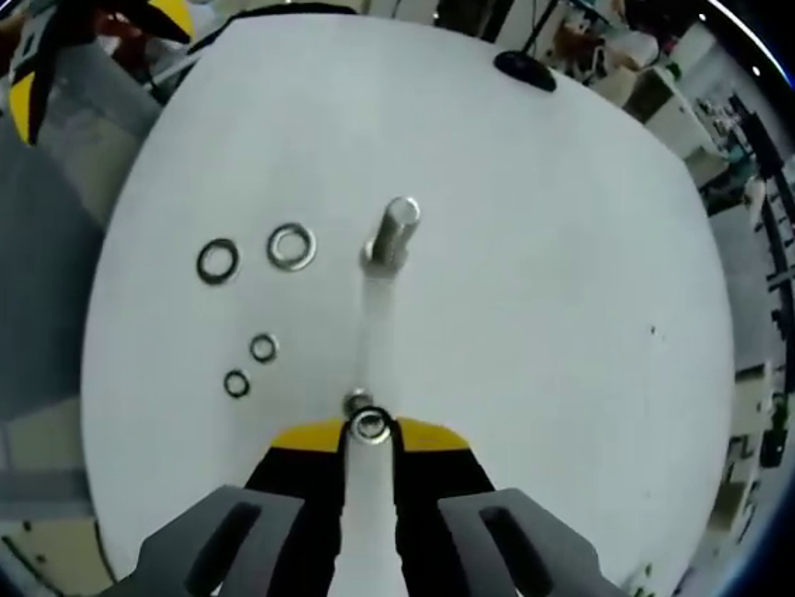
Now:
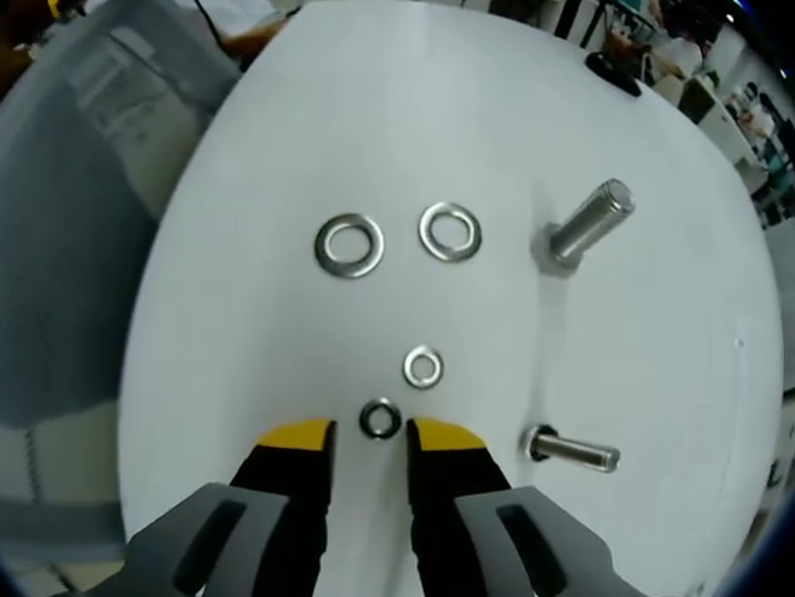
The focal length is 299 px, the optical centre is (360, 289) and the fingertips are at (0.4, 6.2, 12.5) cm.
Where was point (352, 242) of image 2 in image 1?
[222, 259]
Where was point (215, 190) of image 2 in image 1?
[137, 220]
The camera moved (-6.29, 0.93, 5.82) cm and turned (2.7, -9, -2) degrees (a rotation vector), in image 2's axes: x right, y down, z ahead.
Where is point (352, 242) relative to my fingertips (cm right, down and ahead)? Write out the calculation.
Same point in image 1: (222, 259)
Lens distortion: too large to triangulate
Depth ≈ 15.4 cm
Right of the camera = (x - centre x) * depth / focal length = (352 - 360) * 15.4 / 299 = -0.4 cm
Down from the camera = (y - centre y) * depth / focal length = (242 - 289) * 15.4 / 299 = -2.4 cm
Offset = (right, down, depth) - fingertips = (-0.4, -2.4, 15.4) - (0.4, 6.2, 12.5) = (-0.8, -8.6, 2.9) cm
Between the fingers? no
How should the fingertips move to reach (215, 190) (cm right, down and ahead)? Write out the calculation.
Same point in image 1: (137, 220)
Lens distortion: too large to triangulate
Depth ≈ 17.0 cm
Right of the camera ≈ -9.4 cm
Down from the camera ≈ -6.4 cm
Offset = (right, down, depth) - fingertips = (-9.4, -6.4, 17.0) - (0.4, 6.2, 12.5) = (-9.8, -12.6, 4.5) cm
Between the fingers? no
